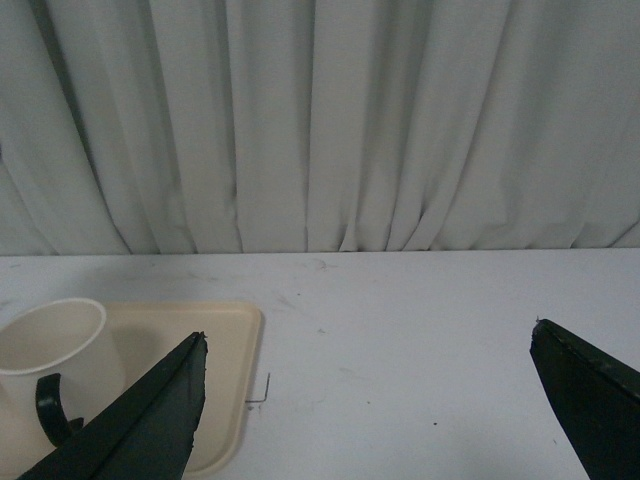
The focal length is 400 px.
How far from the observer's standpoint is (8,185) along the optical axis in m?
0.55

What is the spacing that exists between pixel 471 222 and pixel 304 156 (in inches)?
10.68

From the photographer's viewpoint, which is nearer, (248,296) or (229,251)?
(248,296)

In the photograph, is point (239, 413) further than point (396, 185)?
No

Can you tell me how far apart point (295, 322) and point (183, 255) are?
24.4cm

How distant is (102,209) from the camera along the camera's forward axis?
1.885ft

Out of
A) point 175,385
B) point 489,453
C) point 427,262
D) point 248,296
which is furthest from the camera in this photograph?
point 427,262

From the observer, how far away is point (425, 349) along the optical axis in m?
0.46

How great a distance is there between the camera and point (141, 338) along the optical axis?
0.47 m

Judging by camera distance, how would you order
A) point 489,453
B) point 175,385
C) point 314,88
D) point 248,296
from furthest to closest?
point 248,296 → point 314,88 → point 489,453 → point 175,385

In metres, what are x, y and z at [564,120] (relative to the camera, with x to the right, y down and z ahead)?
(0.309, -0.158, 0.499)

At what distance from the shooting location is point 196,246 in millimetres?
625

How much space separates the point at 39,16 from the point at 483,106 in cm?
52.5

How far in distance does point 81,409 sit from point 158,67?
36.9 cm

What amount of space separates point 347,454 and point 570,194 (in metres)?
0.47

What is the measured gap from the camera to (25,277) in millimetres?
585

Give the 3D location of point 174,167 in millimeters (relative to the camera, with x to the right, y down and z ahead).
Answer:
(-196, -104, 534)

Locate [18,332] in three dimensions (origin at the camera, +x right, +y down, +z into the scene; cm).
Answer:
(-27.6, 8.0, 36.1)

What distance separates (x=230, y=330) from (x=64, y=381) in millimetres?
191

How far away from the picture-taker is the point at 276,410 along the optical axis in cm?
38.5

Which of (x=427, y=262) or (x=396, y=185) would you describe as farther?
(x=427, y=262)

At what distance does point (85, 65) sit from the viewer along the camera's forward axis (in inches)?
18.25

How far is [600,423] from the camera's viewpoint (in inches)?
3.06
